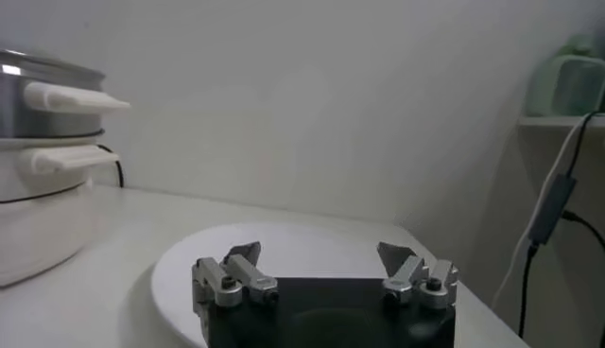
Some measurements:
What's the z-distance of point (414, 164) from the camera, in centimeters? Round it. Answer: 70 centimeters
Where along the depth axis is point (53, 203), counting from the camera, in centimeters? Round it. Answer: 32 centimeters
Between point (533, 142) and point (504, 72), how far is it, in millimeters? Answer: 182 millimeters
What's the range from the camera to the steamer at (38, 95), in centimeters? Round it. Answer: 27 centimeters
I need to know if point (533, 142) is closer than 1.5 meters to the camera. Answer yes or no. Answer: yes
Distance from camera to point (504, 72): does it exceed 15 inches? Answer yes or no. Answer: yes
